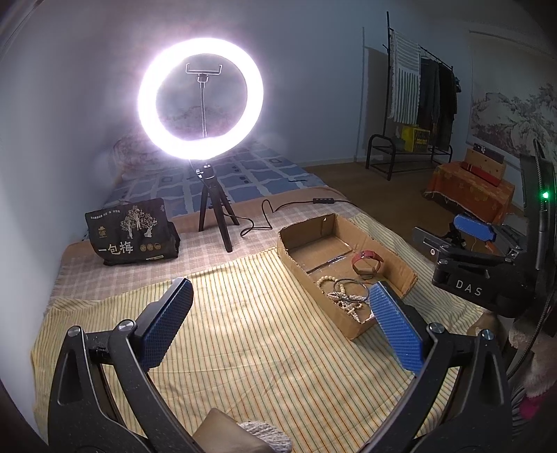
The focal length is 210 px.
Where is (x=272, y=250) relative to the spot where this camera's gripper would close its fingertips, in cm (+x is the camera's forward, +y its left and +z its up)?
(36.1, 1.5, -3.6)

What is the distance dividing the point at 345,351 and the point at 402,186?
1777 millimetres

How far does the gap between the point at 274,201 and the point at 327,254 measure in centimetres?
29.6

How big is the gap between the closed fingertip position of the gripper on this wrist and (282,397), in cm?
22.7

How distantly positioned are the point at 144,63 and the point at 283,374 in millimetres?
1648

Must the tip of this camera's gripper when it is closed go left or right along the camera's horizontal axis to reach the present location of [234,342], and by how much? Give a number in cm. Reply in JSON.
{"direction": "left", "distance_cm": 7.1}

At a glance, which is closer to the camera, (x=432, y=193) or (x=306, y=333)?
(x=306, y=333)

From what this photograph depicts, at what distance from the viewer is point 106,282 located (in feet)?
1.203

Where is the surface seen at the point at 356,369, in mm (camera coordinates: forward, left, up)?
(248, -115, -224)

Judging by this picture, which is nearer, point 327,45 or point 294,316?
point 294,316

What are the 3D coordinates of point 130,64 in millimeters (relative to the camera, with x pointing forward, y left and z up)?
(852, 968, 1004)

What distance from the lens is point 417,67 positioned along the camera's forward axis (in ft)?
4.596

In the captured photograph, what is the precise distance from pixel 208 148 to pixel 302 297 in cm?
35.2

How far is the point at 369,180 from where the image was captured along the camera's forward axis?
1.763 m

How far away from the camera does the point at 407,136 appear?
1810mm

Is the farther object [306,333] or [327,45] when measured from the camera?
[327,45]

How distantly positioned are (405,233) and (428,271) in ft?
2.667

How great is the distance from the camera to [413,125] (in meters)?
1.781

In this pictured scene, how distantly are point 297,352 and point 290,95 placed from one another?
5.983 feet

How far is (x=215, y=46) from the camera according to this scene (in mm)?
299

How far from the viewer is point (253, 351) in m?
0.285

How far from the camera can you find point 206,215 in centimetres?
62.4

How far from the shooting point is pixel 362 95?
1.831m

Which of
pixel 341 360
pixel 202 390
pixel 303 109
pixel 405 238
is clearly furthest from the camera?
pixel 303 109

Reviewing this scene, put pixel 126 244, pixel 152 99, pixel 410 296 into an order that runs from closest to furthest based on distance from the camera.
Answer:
1. pixel 152 99
2. pixel 410 296
3. pixel 126 244

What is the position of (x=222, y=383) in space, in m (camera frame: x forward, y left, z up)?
(0.234, 0.082, -0.234)

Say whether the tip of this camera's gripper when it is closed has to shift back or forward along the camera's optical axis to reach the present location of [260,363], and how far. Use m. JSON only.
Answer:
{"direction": "forward", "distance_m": 0.137}
